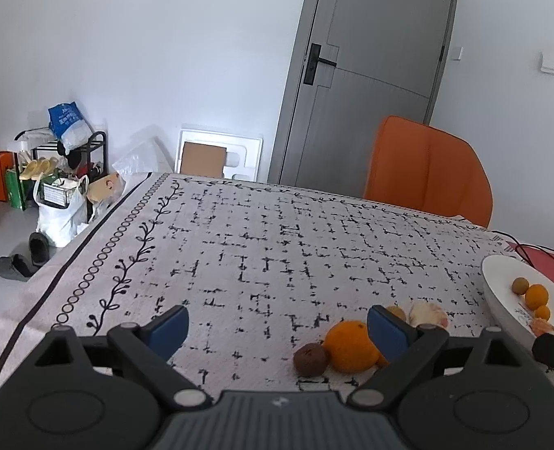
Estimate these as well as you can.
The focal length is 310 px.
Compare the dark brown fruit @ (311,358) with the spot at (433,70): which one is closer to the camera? The dark brown fruit @ (311,358).
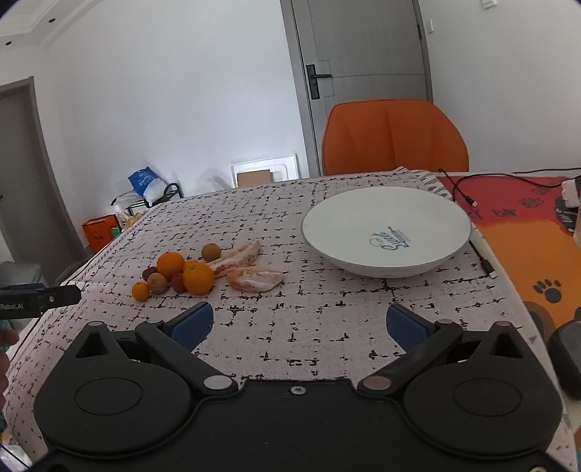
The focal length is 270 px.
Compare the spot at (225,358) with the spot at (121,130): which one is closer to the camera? The spot at (225,358).
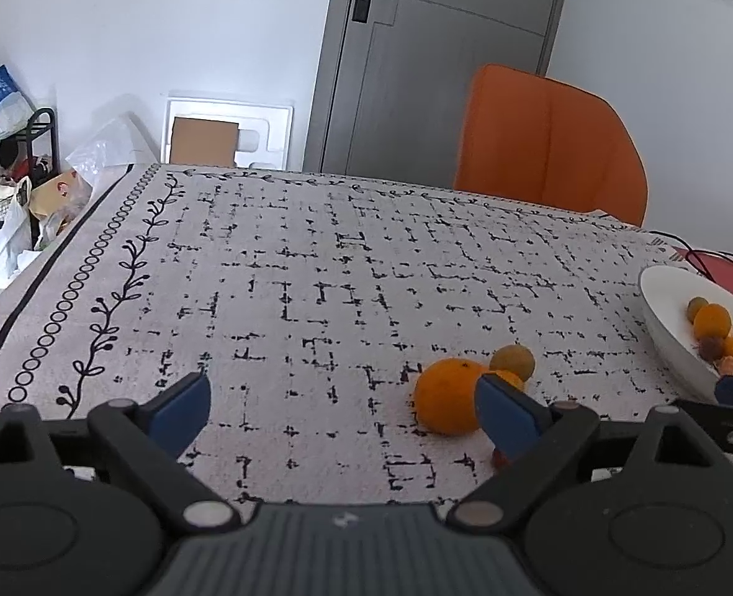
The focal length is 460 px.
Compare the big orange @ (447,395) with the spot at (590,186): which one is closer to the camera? The big orange @ (447,395).
